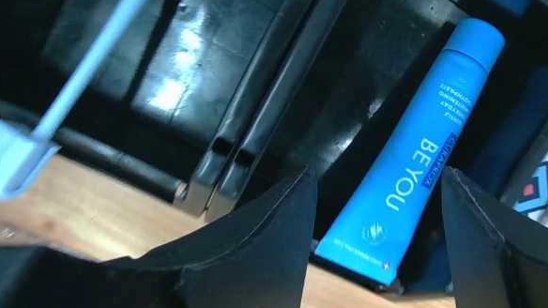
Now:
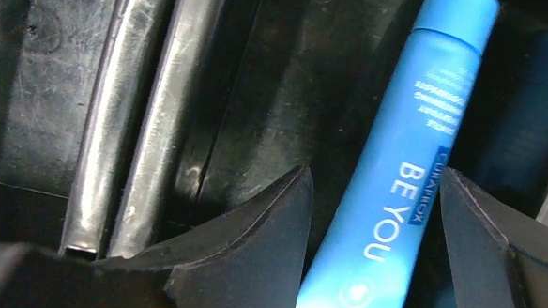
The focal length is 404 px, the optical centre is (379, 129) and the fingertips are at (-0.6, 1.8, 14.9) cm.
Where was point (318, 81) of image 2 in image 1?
[366, 76]
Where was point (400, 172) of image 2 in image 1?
[420, 145]
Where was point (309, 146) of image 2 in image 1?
[352, 124]
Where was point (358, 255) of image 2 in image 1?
[381, 202]
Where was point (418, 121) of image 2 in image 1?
[438, 111]
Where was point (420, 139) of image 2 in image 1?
[438, 124]
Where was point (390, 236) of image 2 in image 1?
[407, 191]
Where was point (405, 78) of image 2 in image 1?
[433, 81]
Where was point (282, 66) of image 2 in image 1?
[345, 61]
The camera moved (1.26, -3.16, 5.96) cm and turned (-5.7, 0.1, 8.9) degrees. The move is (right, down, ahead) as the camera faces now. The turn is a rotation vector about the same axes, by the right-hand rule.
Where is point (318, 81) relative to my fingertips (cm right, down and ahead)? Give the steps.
In image 1: (366, 76)
Lens distortion: small
Corrected for the turn = (366, 76) rotated by (5.7, -0.1, -8.9) degrees = (354, 37)
Shift in y = 37 − 81 = -44 px
Pixels from centre = 37 − 129 = -92 px
Depth = (focal length × move down − pixels from centre × move ahead) / shift = (404 × (-3.16) − (-92) × 5.96) / (-44) = (-1276.64 − (-548.32)) / (-44) = -728.32 / (-44) = 16.6 cm
Right of the camera = (x − centre x) × depth / focal length = (318 − 379) × 16.6 / 404 = -2.5 cm
Down from the camera = (y − centre y) × depth / focal length = (81 − 129) × 16.6 / 404 = -2.0 cm
From the fingertips = (right, down, depth) − fingertips = (-2.5, -2.0, 16.6) − (-0.6, 1.8, 14.9) = (-1.9, -3.8, 1.7) cm
Between the fingers? no
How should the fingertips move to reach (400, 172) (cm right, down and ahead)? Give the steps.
In image 1: (420, 145)
Lens distortion: small
Corrected for the turn = (420, 145) rotated by (5.7, -0.1, -8.9) degrees = (418, 98)
Shift in y = 98 − 172 = -74 px
Pixels from centre = 98 − 129 = -31 px
Depth = (focal length × move down − pixels from centre × move ahead) / shift = (404 × (-3.16) − (-31) × 5.96) / (-74) = (-1276.64 − (-184.76)) / (-74) = -1091.88 / (-74) = 14.8 cm
Right of the camera = (x − centre x) × depth / focal length = (400 − 379) × 14.8 / 404 = 0.8 cm
Down from the camera = (y − centre y) × depth / focal length = (172 − 129) × 14.8 / 404 = 1.6 cm
From the fingertips = (right, down, depth) − fingertips = (0.8, 1.6, 14.8) − (-0.6, 1.8, 14.9) = (1.4, -0.2, -0.1) cm
Between the fingers? yes
